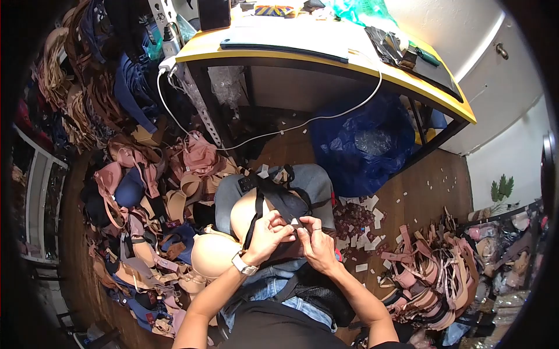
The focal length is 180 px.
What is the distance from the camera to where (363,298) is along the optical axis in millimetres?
285

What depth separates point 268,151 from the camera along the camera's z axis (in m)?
0.96

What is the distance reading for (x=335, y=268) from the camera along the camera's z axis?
1.059 ft

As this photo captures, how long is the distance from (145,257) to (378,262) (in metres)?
1.13

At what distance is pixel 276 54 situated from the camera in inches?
10.52

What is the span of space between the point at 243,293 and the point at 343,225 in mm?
589

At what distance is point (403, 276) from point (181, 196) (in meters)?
1.15

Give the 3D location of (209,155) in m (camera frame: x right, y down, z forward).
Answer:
(-0.336, -0.090, 0.772)

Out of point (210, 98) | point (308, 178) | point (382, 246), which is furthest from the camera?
point (382, 246)

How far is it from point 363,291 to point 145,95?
32.14 inches

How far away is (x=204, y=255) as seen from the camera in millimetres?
371

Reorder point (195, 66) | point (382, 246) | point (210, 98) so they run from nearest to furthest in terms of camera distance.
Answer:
point (195, 66) < point (210, 98) < point (382, 246)

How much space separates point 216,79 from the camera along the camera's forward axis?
409 mm

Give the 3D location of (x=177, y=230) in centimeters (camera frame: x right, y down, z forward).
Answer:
(-45.4, 24.2, 65.0)

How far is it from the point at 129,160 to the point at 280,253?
68.7cm

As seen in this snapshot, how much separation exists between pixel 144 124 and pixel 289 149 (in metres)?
0.72

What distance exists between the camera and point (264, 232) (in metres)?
0.34

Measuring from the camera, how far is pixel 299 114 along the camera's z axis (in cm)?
102.0

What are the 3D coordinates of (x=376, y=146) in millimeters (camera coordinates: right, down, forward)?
(462, -138, 785)

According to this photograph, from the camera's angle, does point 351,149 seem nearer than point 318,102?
Yes

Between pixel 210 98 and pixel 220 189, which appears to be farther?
pixel 220 189

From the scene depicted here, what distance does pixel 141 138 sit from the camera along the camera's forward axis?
1.894 feet

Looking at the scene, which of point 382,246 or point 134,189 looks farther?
point 382,246
